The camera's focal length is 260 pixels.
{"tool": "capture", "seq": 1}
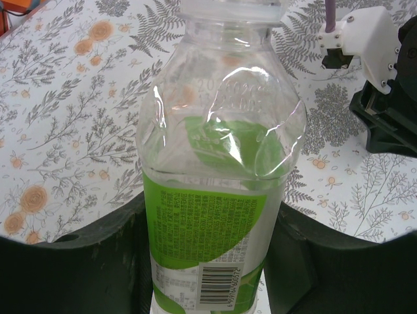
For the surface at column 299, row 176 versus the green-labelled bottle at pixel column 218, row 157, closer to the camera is the green-labelled bottle at pixel column 218, row 157.
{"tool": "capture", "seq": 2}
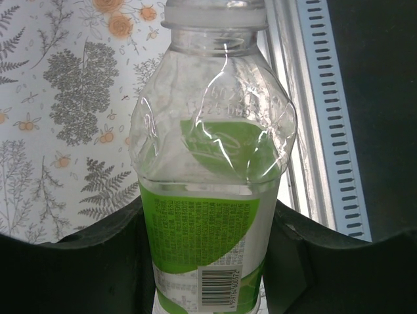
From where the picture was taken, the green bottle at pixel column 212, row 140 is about 3.1 inches away.
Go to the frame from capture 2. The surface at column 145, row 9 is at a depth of 12.8 inches.
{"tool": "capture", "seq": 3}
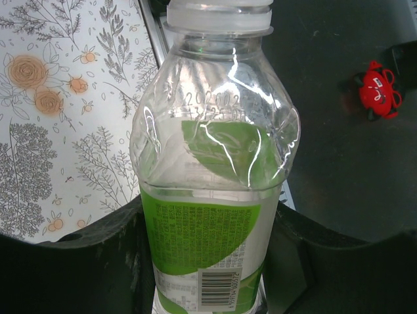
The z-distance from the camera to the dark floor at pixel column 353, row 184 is 15.8 inches.
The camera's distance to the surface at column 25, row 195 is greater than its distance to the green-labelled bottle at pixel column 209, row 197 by 8.1 inches.
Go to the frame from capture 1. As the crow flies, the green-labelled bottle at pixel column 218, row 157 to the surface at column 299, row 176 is 11.7 inches.
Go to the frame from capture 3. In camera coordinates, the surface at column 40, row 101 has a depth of 11.6 inches.
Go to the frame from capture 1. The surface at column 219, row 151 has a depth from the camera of 3.0 inches.
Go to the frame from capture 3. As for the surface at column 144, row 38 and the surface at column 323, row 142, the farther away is the surface at column 323, row 142.
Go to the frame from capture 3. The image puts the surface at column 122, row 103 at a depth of 12.6 inches.
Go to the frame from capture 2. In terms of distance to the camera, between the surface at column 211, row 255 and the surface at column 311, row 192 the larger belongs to the surface at column 311, row 192.
